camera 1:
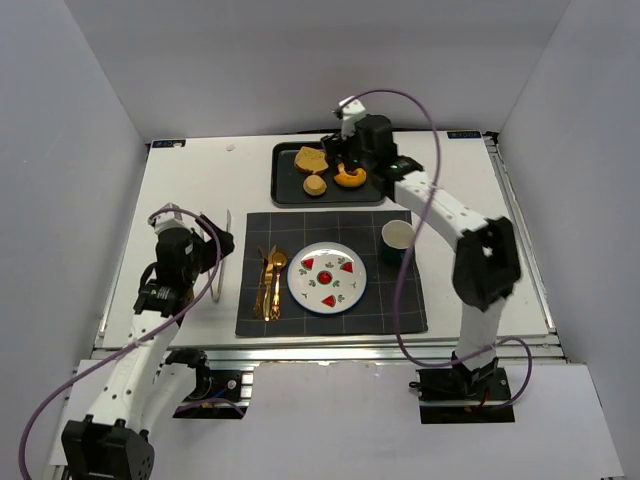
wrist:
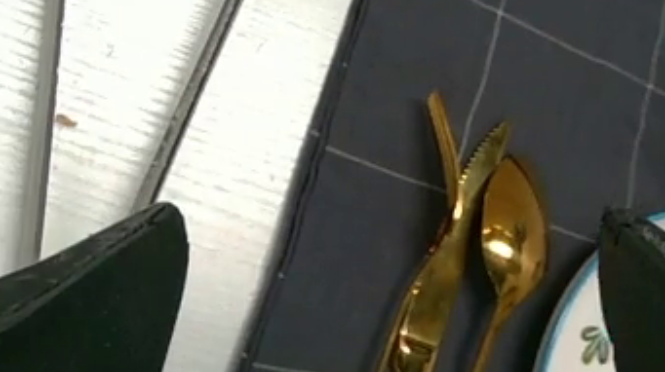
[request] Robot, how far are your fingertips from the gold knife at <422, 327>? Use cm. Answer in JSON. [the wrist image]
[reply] {"answer_cm": 17.7}
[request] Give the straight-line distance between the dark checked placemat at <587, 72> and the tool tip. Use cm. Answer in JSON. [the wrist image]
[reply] {"answer_cm": 25.0}
